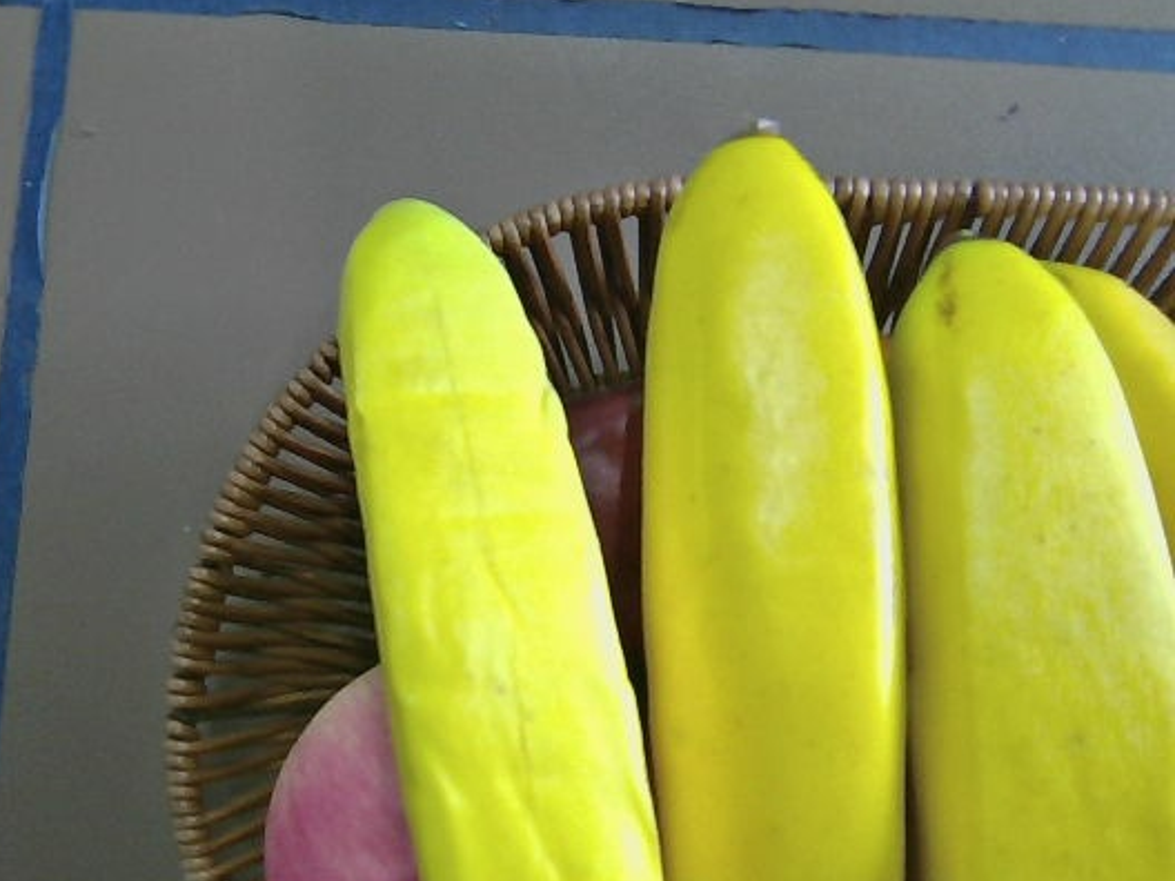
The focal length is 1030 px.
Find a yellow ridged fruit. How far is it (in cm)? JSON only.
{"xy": [515, 719], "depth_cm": 13.9}
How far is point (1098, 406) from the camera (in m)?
0.15
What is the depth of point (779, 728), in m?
0.15
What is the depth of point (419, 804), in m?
0.14
